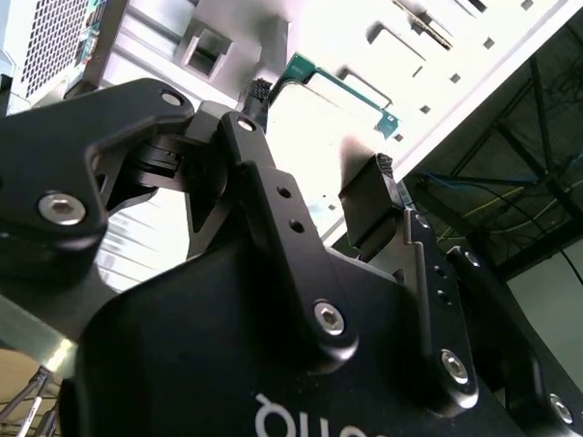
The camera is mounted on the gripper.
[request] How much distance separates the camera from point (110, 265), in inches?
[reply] 22.0 in
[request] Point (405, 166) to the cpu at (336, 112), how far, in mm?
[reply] 327 mm
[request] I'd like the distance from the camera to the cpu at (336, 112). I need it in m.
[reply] 0.145 m
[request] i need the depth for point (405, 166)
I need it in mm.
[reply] 450 mm
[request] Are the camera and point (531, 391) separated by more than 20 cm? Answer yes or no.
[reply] No
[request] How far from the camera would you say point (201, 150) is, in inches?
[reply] 4.3 in
